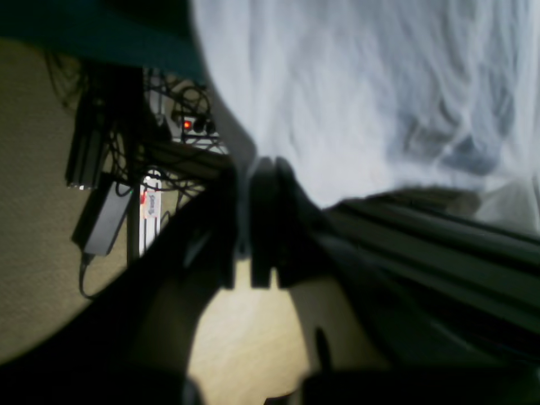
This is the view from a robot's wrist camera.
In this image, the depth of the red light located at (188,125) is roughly 84 cm.
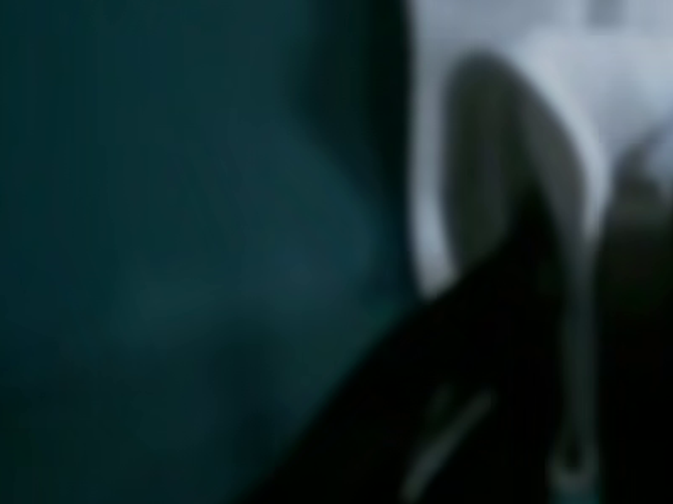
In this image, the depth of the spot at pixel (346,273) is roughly 15 cm.
